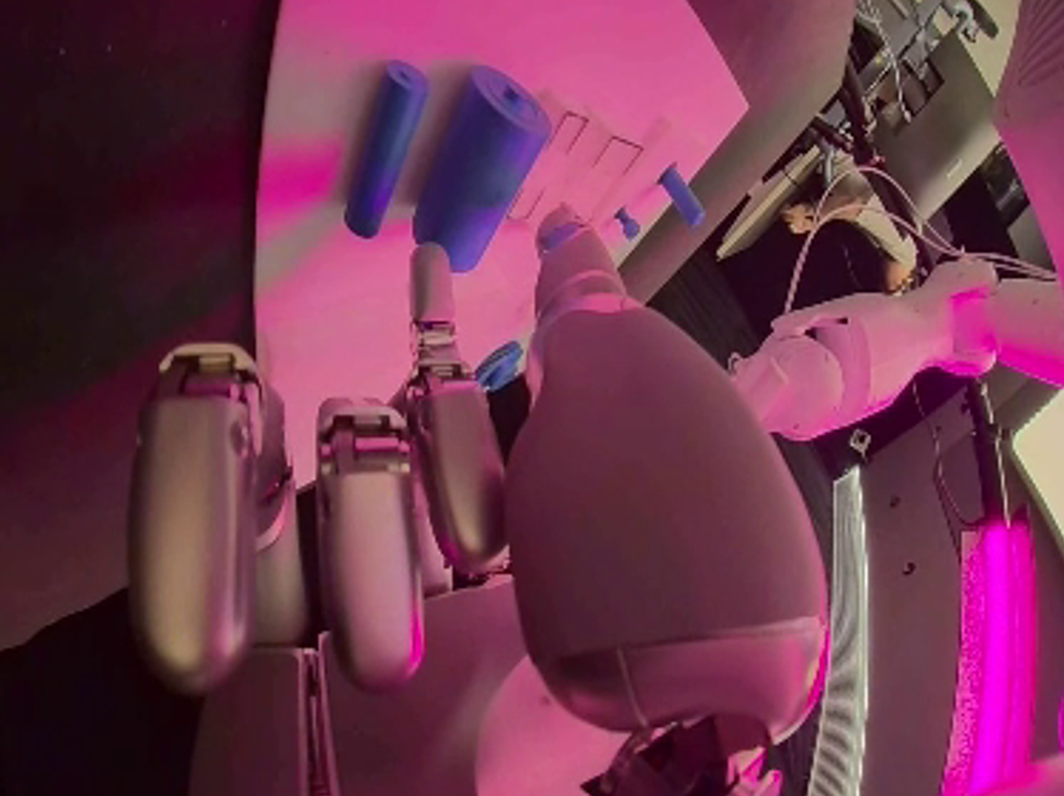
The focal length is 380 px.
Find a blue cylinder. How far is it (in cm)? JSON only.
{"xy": [496, 132], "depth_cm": 10.8}
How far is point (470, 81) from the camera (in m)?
0.108
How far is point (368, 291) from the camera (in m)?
0.177
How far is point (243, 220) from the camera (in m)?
0.105
